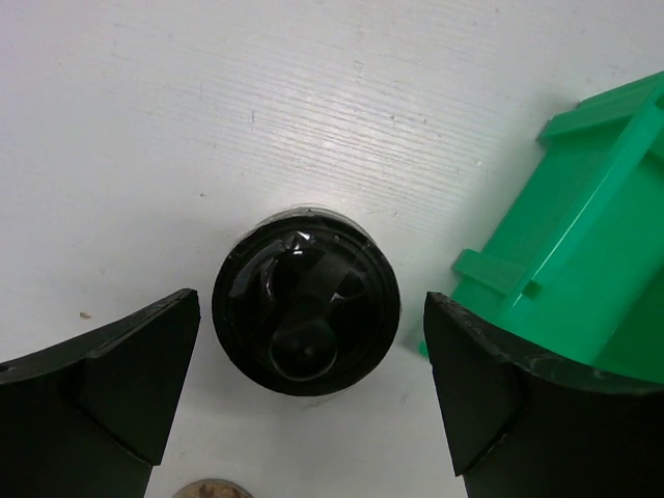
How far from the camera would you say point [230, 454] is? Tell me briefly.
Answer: Maybe 25.4 cm.
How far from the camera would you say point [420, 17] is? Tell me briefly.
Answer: Maybe 22.3 cm.
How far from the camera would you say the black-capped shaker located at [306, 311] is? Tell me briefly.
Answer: Maybe 11.1 cm.
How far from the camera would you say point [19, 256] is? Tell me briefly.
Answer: Maybe 23.5 cm.
